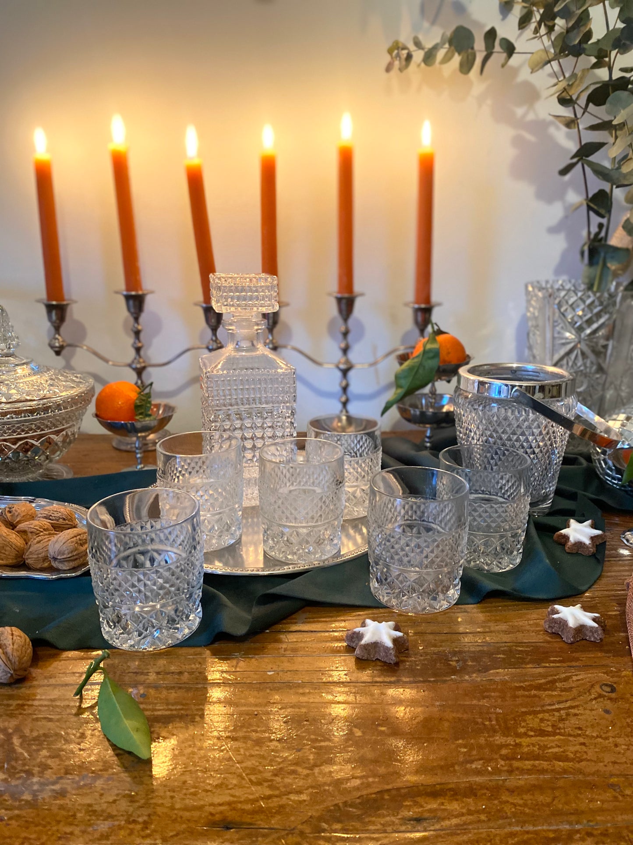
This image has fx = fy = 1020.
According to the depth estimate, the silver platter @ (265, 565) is 862 mm from the camera.
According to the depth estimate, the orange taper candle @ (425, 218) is 1175 mm from the camera.
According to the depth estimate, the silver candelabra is 1214 mm from the camera.
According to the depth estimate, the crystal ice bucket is 954 mm from the camera.
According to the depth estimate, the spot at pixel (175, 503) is 810 mm from the camera.
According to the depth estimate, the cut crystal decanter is 950 mm from the camera.
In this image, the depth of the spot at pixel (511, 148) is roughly 1250 mm.
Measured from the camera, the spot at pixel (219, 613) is 794 mm away.
